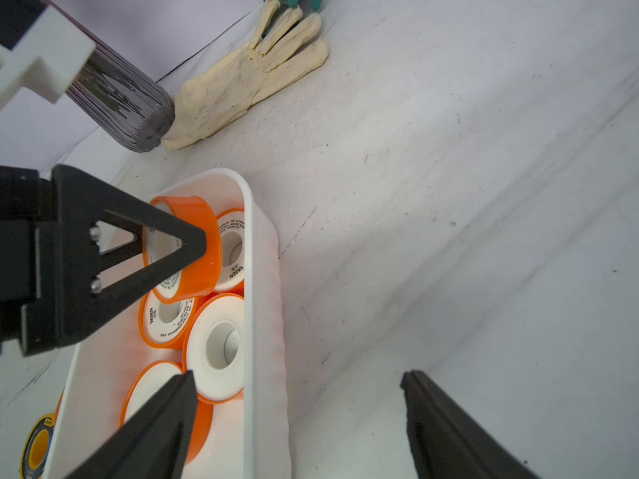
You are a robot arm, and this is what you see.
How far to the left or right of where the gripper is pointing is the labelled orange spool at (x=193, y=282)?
2.7 inches left
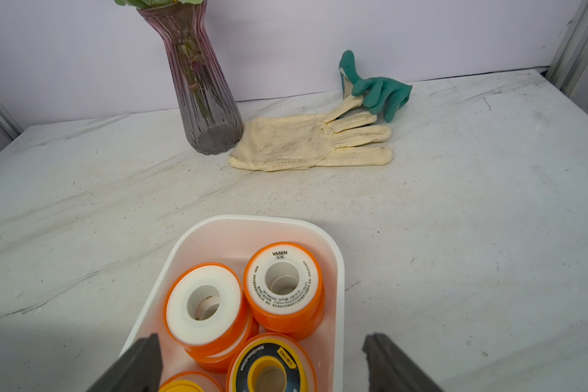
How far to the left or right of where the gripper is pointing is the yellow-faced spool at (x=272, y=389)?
0.4 inches right
